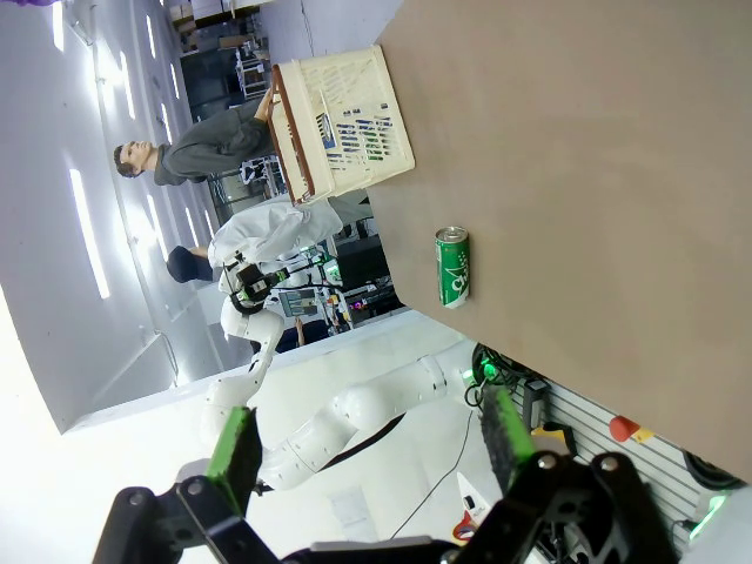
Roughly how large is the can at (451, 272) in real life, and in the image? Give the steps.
Real span ~ 13.7 cm
Endpoints: (451, 227), (451, 308)
Span in pixels = 308 - 227 = 81 px
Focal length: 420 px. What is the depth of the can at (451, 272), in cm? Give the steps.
Distance = focal length * real span / span in pixels = 420 * 13.7 / 81 = 71.0 cm
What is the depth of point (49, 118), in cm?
244.2
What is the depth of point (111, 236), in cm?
328.4
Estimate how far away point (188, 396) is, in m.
1.28
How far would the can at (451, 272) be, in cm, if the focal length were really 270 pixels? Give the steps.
Distance = focal length * real span / span in pixels = 270 * 13.7 / 81 = 45.7 cm
